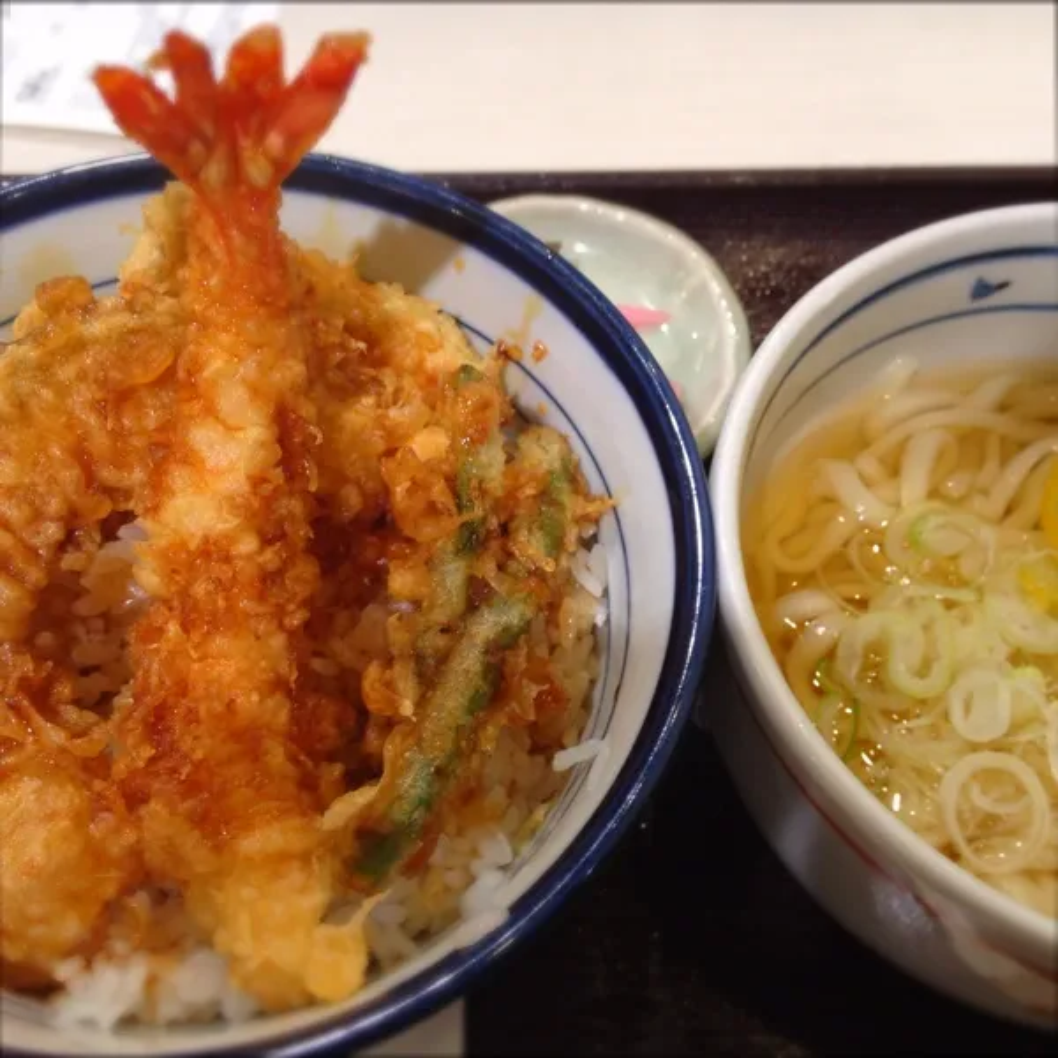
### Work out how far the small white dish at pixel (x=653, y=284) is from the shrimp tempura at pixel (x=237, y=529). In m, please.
Best guess: 0.144 m.

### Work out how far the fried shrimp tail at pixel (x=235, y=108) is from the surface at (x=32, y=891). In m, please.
Best guess: 0.123 m.

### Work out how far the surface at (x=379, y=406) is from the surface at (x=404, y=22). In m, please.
Best guess: 0.203 m.

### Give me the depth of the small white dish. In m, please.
Roughly 0.363 m.

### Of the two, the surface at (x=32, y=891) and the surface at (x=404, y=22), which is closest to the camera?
The surface at (x=32, y=891), I think.

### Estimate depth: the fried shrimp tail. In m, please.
The fried shrimp tail sits about 0.249 m away.

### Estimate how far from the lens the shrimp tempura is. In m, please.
The shrimp tempura sits about 0.253 m away.

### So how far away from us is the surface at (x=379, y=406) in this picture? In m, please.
Roughly 0.283 m from the viewpoint.

